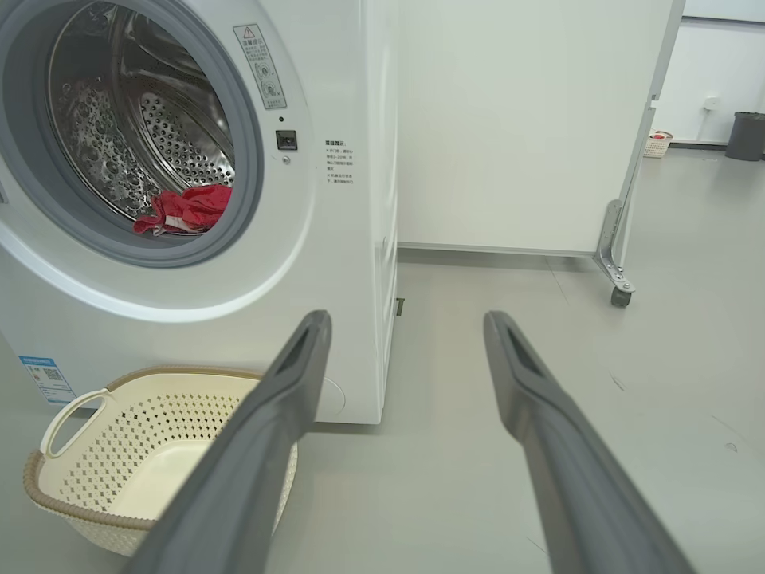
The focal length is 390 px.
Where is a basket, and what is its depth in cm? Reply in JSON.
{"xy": [107, 483], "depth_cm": 50.6}
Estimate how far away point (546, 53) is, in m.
0.816
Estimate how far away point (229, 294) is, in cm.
51.9
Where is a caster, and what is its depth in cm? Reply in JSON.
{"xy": [620, 297], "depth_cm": 97.7}
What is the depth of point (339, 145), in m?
0.396
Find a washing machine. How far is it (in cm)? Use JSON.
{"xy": [96, 104], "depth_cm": 65.9}
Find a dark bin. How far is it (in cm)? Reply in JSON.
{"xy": [755, 124], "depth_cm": 226.0}
